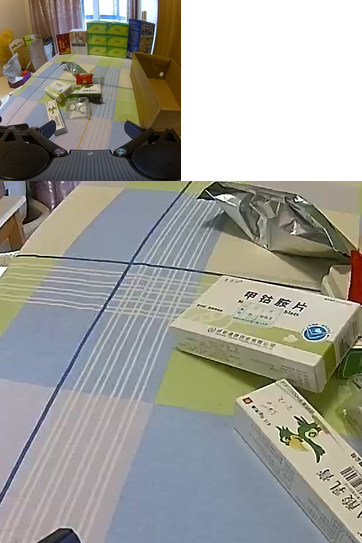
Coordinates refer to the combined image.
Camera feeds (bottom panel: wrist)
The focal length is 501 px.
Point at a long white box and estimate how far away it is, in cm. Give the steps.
Location: (322, 473)
Edges: (292, 496), (348, 445)
Size in the image = √((348 − 292)² + (496 − 445)²) = 76 px
Physical size ≈ 4.4 cm
Distance = focal length × physical size ÷ size in the image = 501 × 4.4 ÷ 76 = 29.0 cm
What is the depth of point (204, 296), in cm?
37.9
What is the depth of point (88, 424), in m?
0.323
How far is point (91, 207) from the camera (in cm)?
53.6
